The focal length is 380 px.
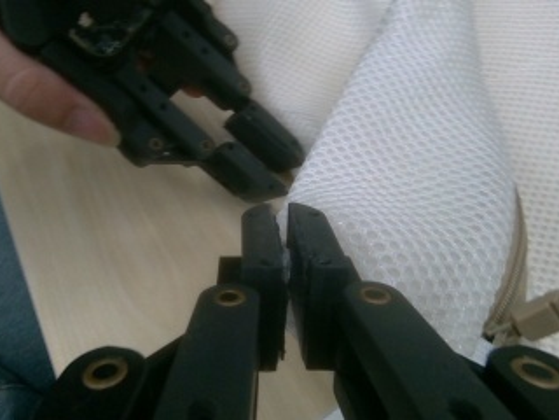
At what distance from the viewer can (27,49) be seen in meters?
0.130

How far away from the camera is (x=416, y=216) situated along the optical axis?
0.430 ft

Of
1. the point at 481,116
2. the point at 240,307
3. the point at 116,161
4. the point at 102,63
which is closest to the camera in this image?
the point at 240,307

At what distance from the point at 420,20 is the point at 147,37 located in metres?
0.130

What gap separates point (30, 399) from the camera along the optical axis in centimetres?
23.5

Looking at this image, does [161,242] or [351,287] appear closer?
[351,287]

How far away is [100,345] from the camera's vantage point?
184 mm

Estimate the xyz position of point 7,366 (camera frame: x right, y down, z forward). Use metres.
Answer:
(-0.187, 0.108, 0.244)

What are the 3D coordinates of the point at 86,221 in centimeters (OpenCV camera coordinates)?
(-11.4, 0.7, 21.4)

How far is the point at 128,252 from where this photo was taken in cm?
20.3

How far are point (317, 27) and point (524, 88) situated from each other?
0.120 m

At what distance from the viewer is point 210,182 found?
213 millimetres

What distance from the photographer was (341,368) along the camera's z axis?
74 millimetres

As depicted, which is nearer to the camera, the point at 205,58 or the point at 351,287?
the point at 351,287

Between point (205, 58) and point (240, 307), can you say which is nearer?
point (240, 307)

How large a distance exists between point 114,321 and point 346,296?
6.22 inches

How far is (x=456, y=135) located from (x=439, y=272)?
77mm

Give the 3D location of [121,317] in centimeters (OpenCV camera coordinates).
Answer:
(-8.2, 5.5, 18.9)

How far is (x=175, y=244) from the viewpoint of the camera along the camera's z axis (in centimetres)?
20.1

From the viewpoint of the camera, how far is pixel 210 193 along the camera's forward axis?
0.211 metres

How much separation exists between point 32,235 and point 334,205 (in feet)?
0.616

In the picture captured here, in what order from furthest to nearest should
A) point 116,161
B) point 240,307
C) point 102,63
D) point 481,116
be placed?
point 116,161, point 481,116, point 102,63, point 240,307

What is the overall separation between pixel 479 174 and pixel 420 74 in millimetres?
54
